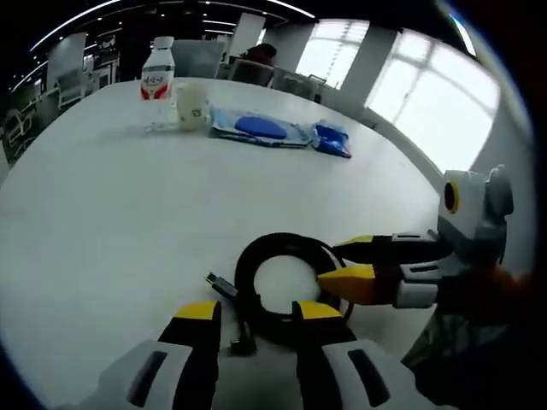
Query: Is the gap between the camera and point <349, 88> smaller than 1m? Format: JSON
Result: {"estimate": false}
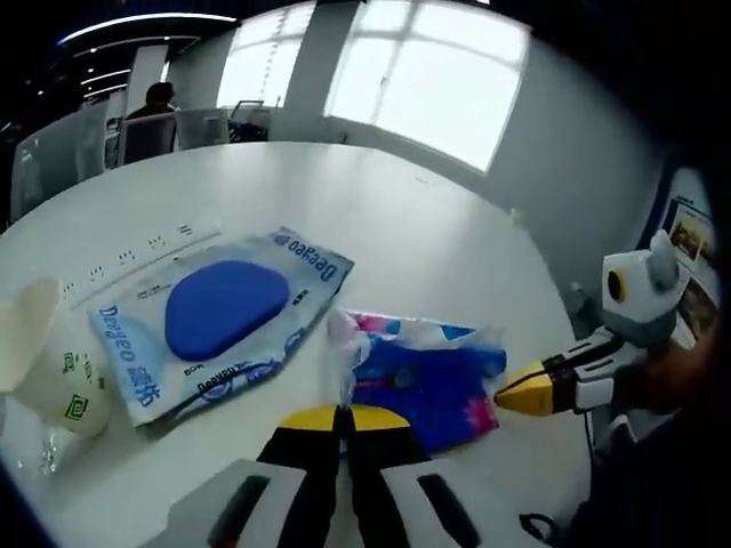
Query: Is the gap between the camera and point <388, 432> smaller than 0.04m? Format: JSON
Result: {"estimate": false}
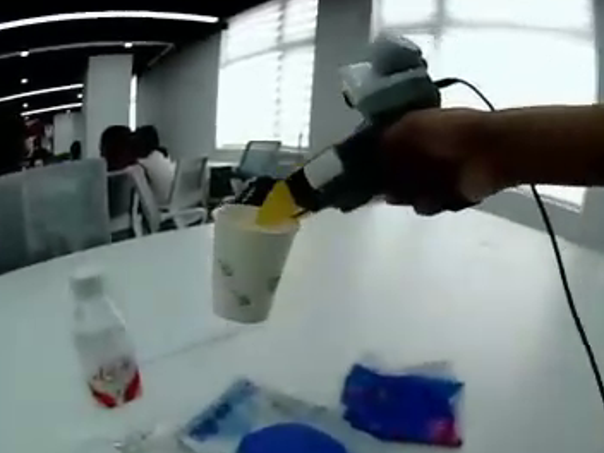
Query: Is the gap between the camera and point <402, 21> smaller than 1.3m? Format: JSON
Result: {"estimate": false}
